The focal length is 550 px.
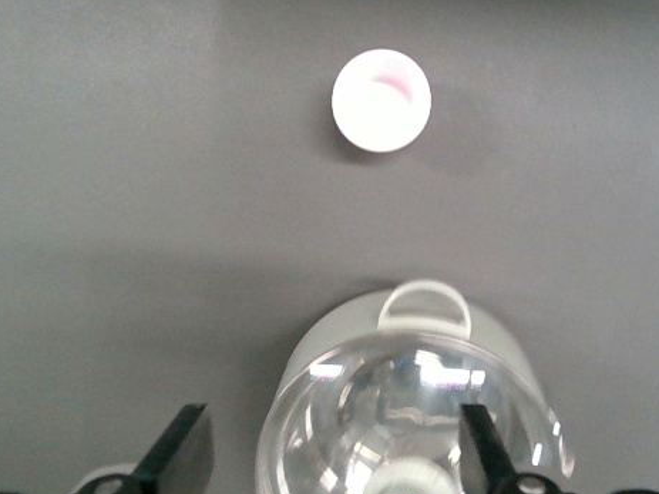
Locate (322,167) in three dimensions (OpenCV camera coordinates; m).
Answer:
(-0.006, -0.076, 0.525)

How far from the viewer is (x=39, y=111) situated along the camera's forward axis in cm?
54.5

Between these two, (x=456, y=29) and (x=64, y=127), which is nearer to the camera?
(x=456, y=29)

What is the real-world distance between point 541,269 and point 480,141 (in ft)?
0.448

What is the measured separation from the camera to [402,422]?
1.811ft

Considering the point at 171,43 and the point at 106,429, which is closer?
the point at 171,43

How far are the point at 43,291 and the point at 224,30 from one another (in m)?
0.322

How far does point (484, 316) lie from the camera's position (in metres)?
0.489

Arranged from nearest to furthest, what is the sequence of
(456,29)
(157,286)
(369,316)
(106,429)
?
(369,316)
(456,29)
(157,286)
(106,429)

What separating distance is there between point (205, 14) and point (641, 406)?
1.861 feet

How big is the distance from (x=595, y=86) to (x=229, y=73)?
33.6 centimetres

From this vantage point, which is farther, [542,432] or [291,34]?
[291,34]

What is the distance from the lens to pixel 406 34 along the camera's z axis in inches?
19.45

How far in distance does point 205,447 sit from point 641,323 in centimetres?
49.4

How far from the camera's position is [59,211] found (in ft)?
1.844

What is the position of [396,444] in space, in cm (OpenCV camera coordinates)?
(6.8, 19.9, 55.3)

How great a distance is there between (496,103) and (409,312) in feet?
0.699

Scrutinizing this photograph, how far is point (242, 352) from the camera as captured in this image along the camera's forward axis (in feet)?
1.869

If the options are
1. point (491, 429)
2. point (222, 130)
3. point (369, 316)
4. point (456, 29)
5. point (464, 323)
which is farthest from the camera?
point (222, 130)

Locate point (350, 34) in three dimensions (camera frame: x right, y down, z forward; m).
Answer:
(0.020, -0.194, 0.500)

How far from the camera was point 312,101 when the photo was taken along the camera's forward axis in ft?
1.690

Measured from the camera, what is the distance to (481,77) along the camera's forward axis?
493 mm

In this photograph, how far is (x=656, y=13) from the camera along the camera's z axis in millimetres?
465
